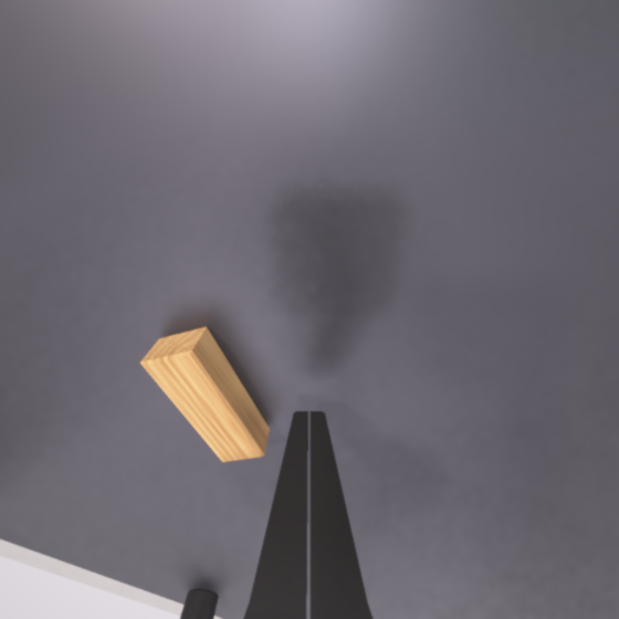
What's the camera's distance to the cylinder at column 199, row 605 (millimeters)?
297 mm

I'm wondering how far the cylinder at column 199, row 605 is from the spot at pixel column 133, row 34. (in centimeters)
44.6 cm

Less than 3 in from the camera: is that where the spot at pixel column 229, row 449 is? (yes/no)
No

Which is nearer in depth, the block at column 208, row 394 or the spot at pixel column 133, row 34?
The spot at pixel column 133, row 34

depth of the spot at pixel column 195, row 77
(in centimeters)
7.5 cm

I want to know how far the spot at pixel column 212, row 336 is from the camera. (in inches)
4.7 in

